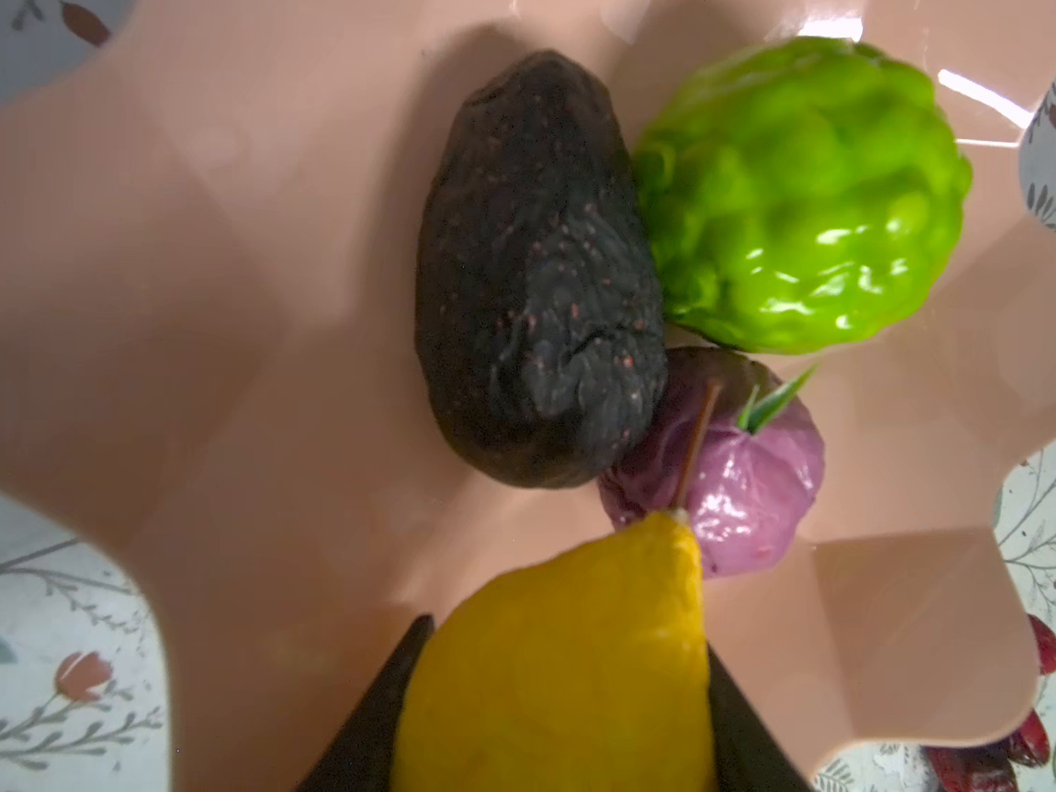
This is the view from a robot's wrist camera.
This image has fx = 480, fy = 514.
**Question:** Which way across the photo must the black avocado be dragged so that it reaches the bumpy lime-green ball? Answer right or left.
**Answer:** Right.

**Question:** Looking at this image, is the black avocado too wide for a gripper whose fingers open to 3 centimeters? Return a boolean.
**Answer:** True

